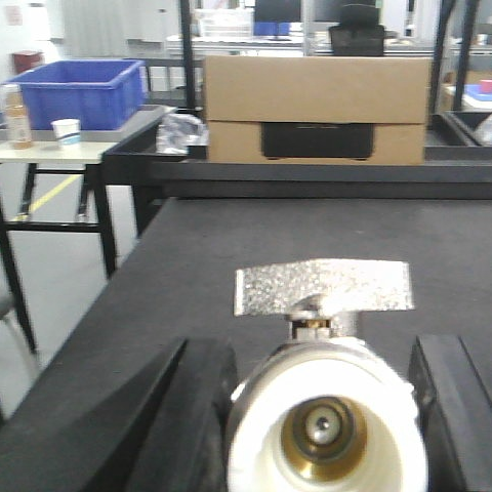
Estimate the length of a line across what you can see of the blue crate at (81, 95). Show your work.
Real size ≈ 40.3 cm
Edge pixels: (23, 95), (146, 95)
Apparent size = 146 − 23 = 123 px
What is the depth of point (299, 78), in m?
0.990
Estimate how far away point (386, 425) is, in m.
0.088
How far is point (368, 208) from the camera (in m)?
1.016
